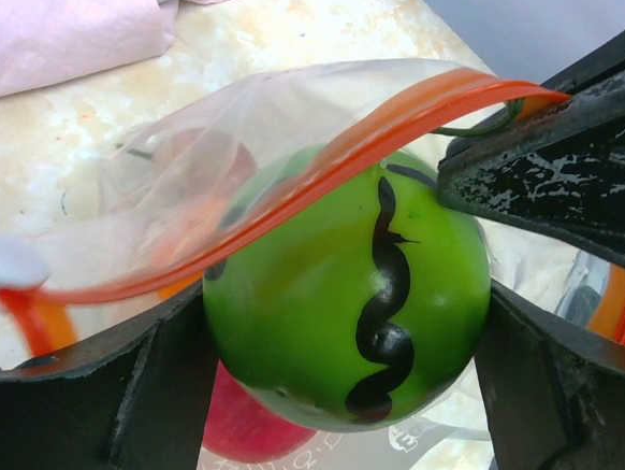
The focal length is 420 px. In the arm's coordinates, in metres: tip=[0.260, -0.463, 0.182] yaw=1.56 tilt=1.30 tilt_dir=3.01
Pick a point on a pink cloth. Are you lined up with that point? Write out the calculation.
Pink cloth: pixel (69, 25)
Spot straight below the gripper: (348, 283)
Gap right in the picture: about -0.144 m
Gap up in the picture: about 0.173 m
Picture right, in the arm's axes = (cos(yaw), sin(yaw)) = (cos(1.56), sin(1.56)) = (0.011, 1.000)
Picture up, in the arm's axes = (-sin(yaw), cos(yaw)) = (-1.000, 0.011)
Move = gap right * picture right + gap up * picture up = -0.144 * (0.011, 1.000) + 0.173 * (-1.000, 0.011) = (-0.175, -0.142) m
New position = tip + move = (0.260, -0.463) + (-0.175, -0.142) = (0.085, -0.605) m
Distance to move = sqrt((-0.175)^2 + (-0.142)^2) = 0.225 m
Lined up (within 0.02 m)? 0.225 >= 0.02, so no
